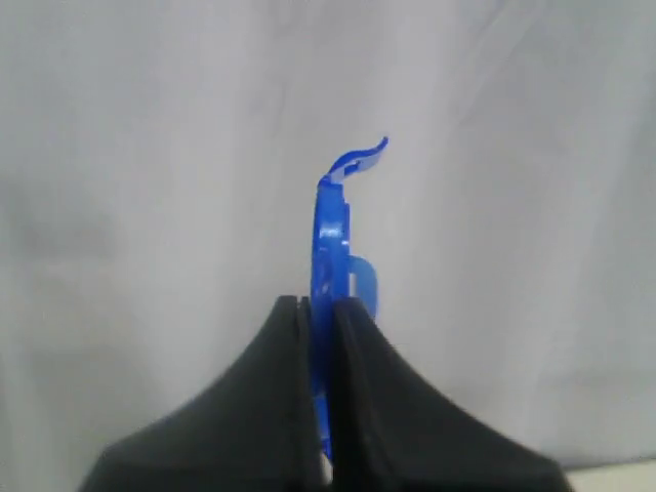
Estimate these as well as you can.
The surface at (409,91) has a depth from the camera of 384 mm.
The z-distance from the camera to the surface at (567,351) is 525 mm.
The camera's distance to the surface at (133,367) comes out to 424 mm.
